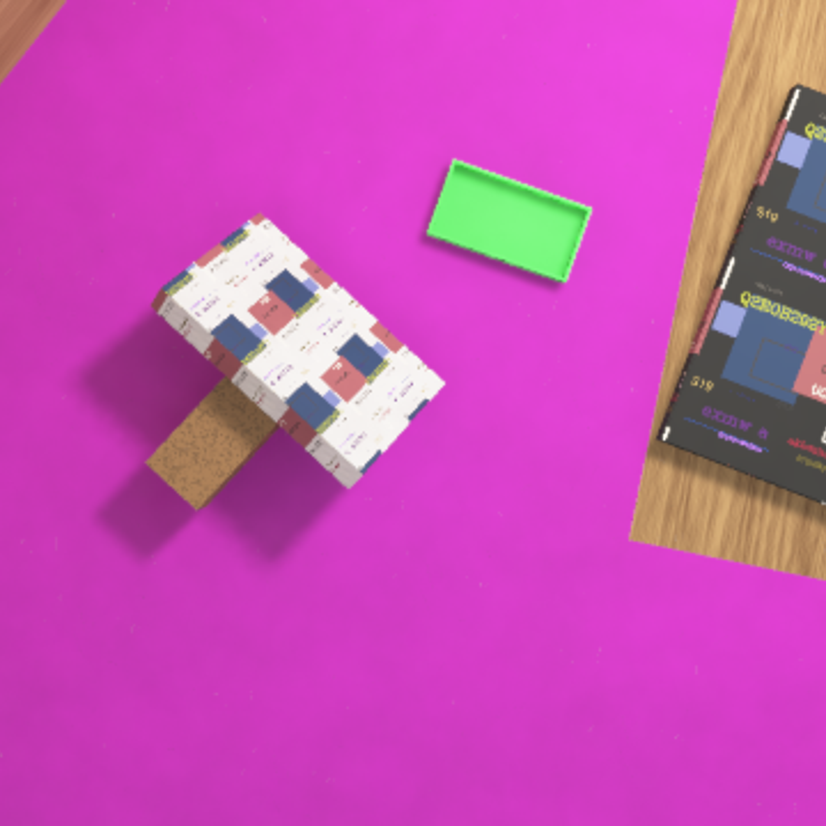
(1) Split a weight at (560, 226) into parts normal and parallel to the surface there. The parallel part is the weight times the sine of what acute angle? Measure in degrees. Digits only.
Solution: 0
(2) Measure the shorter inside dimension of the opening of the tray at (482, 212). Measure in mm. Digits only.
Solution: 46
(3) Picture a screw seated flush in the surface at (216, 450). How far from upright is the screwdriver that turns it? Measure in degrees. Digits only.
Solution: 0
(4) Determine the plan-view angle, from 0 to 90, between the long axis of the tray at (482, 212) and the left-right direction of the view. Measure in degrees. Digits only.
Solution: 20
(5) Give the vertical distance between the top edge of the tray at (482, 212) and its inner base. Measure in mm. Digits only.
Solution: 8
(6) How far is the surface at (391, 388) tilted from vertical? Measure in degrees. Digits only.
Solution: 47
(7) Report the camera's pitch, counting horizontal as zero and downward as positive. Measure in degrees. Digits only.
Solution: 87
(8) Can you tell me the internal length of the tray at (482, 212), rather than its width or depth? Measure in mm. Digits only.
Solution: 90
